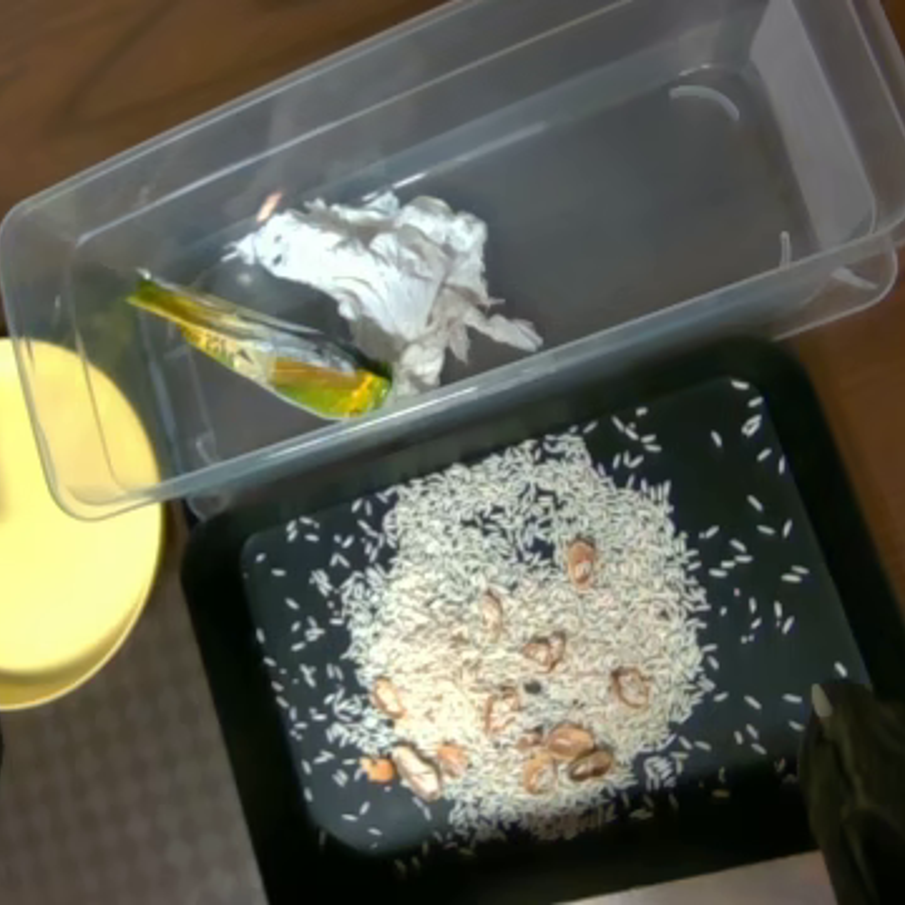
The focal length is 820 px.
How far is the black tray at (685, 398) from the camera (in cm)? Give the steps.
Physical size ≈ 28.4 cm
Edge pixels: (228, 746), (875, 565)
Size in pixels = √((875 - 228)² + (746 - 565)²) = 672 px
Depth = focal length · physical size / size in pixels = 820 · 28.4 / 672 = 34.7 cm
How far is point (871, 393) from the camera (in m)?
0.331
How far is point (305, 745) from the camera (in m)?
0.379
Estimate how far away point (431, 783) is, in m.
0.363
